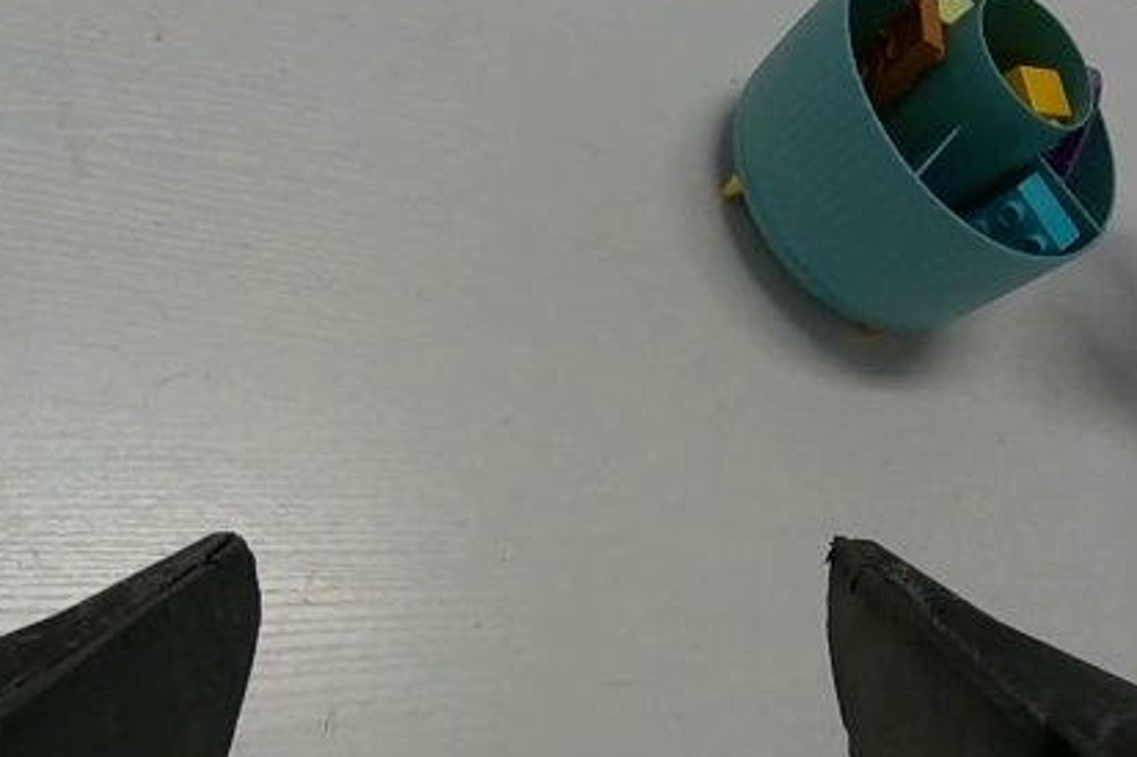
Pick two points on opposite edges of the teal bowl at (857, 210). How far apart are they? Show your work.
Real size ≈ 14.5 cm
Opposite edges: (798, 280), (1055, 23)
Size in pixels = √((1055 - 798)² + (280 - 23)²) = 363 px
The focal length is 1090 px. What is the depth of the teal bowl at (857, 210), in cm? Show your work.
Depth = focal length · real size / size in pixels = 1090 · 14.5 / 363 = 43.5 cm
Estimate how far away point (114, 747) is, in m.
0.105
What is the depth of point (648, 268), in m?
0.446
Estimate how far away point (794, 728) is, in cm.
40.6
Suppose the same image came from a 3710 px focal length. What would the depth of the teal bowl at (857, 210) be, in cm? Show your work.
Depth = focal length · real size / size in pixels = 3710 · 14.5 / 363 = 148.2 cm
